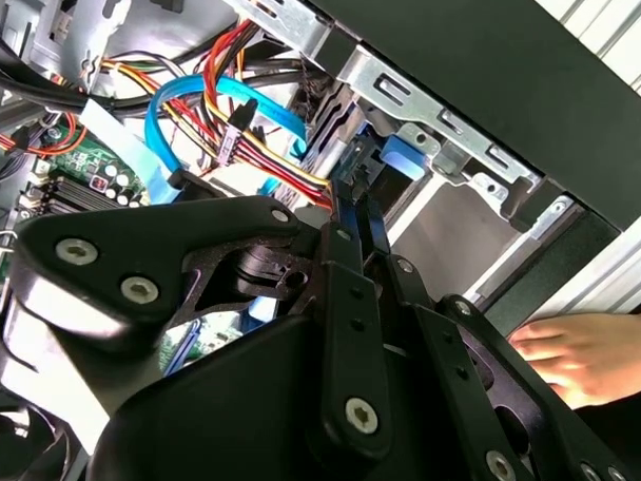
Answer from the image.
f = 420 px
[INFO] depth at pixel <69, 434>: 345 millimetres.
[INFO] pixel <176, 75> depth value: 252 millimetres.
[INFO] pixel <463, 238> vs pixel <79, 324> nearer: Pixel <79, 324>.
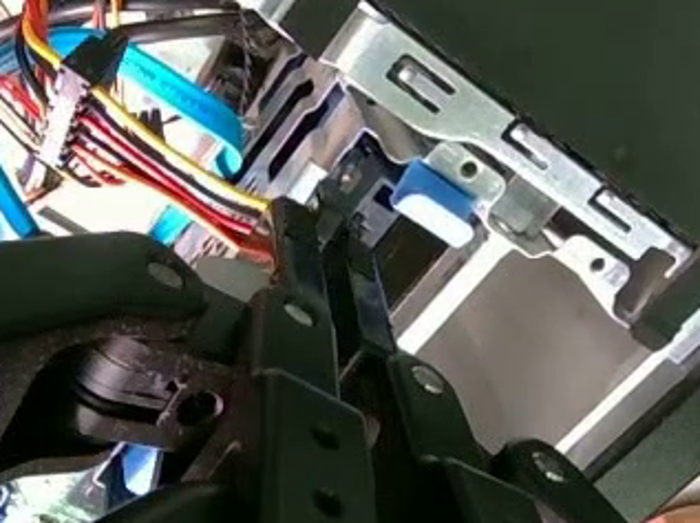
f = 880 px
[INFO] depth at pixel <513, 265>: 296 millimetres.
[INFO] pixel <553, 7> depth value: 150 millimetres.
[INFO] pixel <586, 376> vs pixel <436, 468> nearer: Pixel <436, 468>.
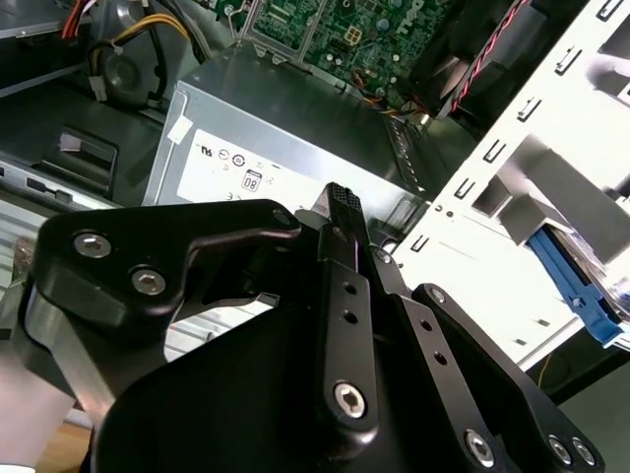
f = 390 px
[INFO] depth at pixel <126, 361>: 68 millimetres.
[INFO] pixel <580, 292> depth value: 290 millimetres.
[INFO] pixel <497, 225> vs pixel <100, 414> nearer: Pixel <100, 414>.
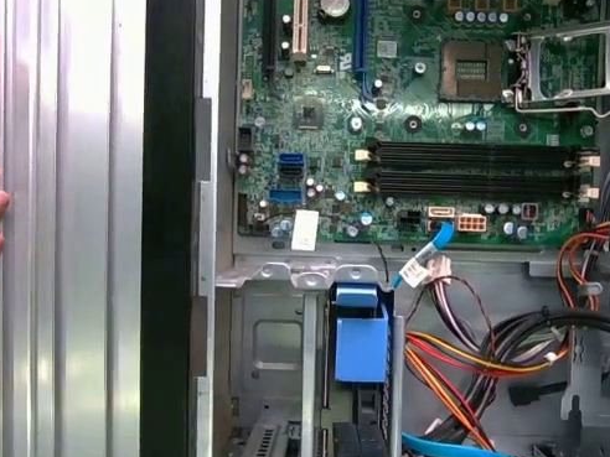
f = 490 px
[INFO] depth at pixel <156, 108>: 188 millimetres.
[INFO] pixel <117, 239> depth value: 367 millimetres.
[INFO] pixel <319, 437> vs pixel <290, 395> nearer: Pixel <319, 437>.
